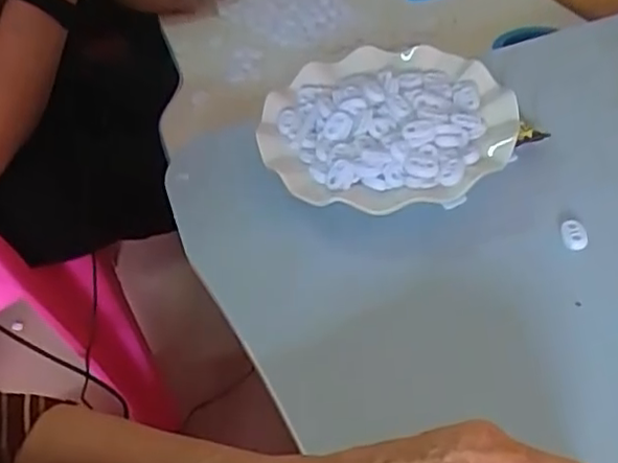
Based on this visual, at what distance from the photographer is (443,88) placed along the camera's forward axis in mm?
481

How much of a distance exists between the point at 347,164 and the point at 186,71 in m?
0.493

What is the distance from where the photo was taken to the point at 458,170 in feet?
1.369

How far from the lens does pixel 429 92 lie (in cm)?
47.5

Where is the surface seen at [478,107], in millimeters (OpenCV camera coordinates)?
(122, -90, 466)

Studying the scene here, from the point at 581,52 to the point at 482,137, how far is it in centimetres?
14.6

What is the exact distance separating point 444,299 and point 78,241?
607 mm

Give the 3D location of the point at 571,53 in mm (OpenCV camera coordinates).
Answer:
(213, -145, 516)

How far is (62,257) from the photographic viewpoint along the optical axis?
915 millimetres

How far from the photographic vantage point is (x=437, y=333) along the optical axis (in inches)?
17.64

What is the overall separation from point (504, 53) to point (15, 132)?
0.596 metres

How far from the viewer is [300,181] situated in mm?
446

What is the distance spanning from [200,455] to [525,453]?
144mm

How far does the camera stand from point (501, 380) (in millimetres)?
447

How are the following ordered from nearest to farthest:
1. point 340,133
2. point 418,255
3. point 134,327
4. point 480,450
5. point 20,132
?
point 480,450, point 418,255, point 340,133, point 20,132, point 134,327

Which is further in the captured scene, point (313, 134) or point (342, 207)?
point (313, 134)

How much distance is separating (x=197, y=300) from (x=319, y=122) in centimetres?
118.5

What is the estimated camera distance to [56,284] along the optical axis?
3.070ft

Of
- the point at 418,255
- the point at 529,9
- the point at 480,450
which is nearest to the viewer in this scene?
the point at 480,450

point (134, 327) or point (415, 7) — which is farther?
point (134, 327)

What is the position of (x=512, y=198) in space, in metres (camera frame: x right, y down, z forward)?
(0.129, -0.021, 0.408)

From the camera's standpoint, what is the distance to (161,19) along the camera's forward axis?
2.896 feet

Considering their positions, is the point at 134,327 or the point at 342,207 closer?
the point at 342,207
